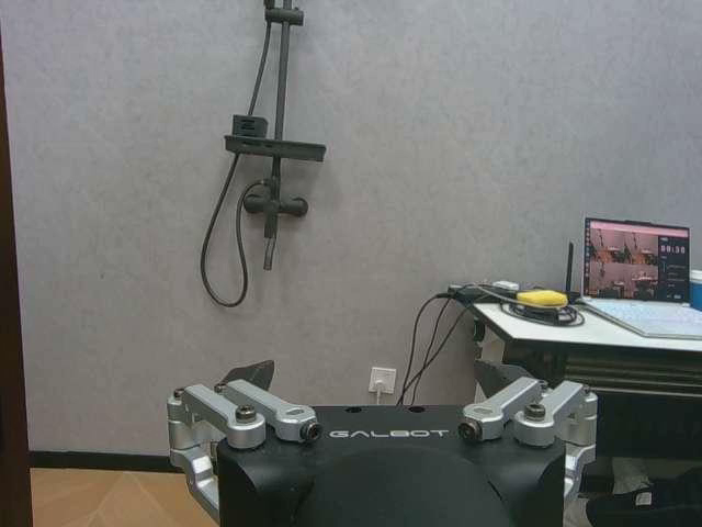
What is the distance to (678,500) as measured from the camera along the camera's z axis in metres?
1.018

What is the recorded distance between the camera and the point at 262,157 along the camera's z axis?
1.308 m

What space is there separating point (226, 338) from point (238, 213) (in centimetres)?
42.1

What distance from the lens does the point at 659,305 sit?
48.46 inches

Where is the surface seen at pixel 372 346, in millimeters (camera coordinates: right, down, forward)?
(63, 257, 1445)

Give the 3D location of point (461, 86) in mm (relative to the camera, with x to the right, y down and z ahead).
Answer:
(329, -559, 1313)

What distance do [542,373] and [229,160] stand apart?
105.2 cm

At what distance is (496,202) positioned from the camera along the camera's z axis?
138.4 centimetres

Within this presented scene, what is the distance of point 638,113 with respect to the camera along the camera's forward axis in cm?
135.7

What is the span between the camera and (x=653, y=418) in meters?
1.304

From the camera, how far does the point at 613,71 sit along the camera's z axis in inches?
52.34

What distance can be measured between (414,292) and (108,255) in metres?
0.980

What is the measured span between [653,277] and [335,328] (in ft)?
3.169

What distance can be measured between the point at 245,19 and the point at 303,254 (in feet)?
2.323

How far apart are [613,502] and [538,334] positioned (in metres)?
0.672

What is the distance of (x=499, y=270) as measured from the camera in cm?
142.5

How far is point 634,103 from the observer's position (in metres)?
1.351

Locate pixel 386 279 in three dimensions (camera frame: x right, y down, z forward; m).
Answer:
(0.108, 0.032, 1.408)
